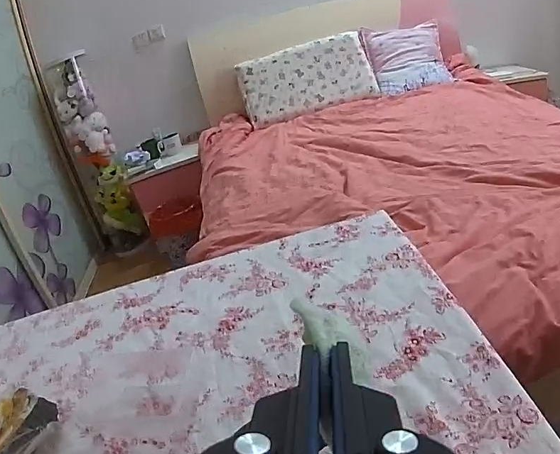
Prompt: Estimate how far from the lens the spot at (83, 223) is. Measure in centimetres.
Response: About 242.3 cm

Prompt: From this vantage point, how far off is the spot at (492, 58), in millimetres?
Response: About 2433 mm

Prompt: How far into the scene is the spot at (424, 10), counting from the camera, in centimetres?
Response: About 220.0 cm

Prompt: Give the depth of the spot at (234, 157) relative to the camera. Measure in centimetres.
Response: About 179.3 cm

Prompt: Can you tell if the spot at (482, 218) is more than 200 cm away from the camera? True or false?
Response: False

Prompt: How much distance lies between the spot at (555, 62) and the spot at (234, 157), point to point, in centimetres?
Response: About 237.4 cm

